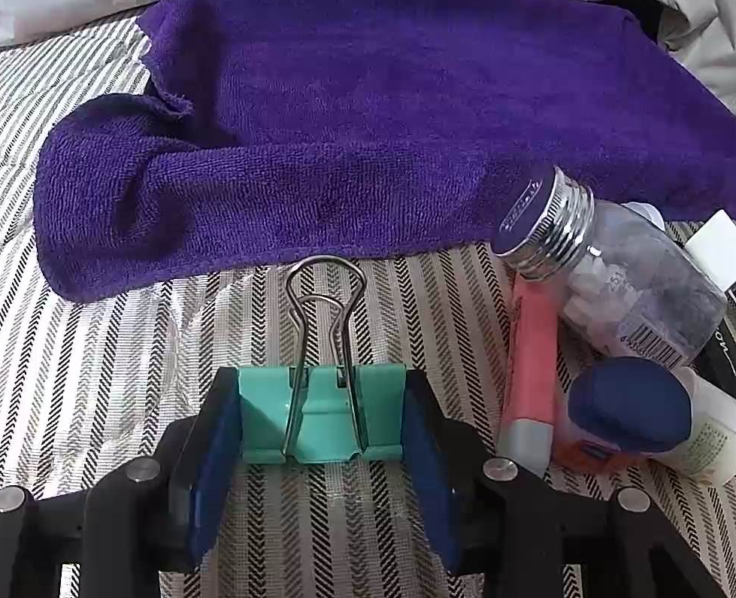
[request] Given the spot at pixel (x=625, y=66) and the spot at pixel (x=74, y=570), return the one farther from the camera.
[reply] Probably the spot at pixel (x=625, y=66).
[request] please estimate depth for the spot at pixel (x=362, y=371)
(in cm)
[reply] 11.3 centimetres or so.
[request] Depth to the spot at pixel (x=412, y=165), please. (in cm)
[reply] About 13.7 centimetres.
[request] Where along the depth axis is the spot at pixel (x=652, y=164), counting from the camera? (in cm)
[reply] Approximately 15.3 centimetres.
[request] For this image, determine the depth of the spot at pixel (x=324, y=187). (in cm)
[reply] About 13.6 centimetres from the camera.
